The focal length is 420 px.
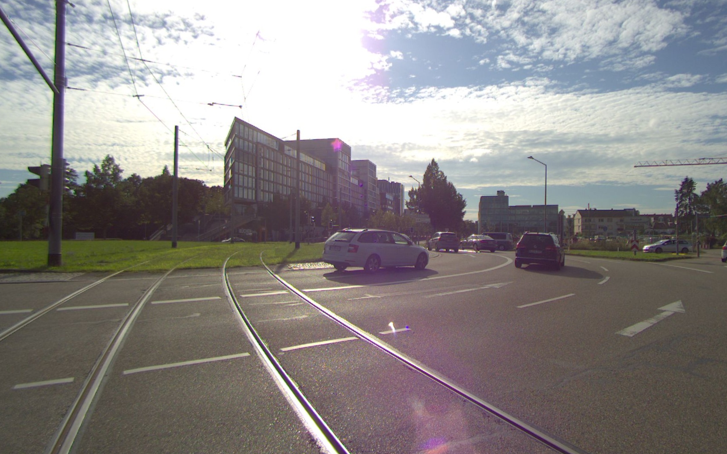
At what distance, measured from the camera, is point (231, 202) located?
48620 mm

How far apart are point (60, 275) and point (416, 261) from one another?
10973 millimetres

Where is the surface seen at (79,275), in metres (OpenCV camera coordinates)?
(-7.48, 1.24, 11.26)

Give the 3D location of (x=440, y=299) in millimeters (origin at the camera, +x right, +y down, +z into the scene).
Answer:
(1587, 1419, 8642)

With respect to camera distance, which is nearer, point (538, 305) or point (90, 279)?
point (538, 305)

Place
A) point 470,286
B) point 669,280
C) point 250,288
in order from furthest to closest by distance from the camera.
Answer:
point 669,280 > point 470,286 > point 250,288

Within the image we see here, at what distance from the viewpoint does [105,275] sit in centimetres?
1179

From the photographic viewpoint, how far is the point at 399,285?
10780 mm

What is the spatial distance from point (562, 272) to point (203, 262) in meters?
12.4

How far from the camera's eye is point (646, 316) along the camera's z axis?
7183mm

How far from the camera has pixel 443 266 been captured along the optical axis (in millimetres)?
15563

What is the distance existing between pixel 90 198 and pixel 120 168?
7034mm

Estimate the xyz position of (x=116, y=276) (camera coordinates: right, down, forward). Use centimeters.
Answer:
(-668, 129, 1157)

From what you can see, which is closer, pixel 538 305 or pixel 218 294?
pixel 538 305

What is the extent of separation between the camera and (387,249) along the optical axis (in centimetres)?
1466

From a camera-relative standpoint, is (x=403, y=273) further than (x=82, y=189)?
No

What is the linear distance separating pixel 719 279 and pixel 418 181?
205 ft

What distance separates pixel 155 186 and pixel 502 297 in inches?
2786

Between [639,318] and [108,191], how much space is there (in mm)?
70500

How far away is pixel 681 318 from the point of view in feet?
23.3

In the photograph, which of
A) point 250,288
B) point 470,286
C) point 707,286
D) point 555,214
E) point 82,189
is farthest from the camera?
point 82,189

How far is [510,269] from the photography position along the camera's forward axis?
49.3 feet

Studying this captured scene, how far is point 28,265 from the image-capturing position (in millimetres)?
12438
